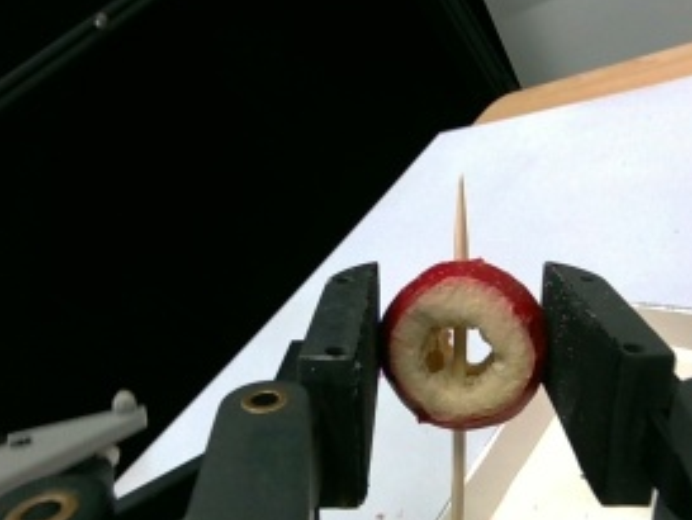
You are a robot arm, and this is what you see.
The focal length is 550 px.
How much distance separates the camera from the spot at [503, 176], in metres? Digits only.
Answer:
0.442
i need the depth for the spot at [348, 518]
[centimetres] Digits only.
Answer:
27.2
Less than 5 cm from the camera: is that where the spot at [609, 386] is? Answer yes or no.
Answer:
No.
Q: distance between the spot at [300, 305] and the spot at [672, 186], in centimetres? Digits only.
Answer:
33.0
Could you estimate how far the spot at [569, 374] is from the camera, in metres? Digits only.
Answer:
0.082
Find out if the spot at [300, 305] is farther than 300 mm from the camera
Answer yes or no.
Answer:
Yes.
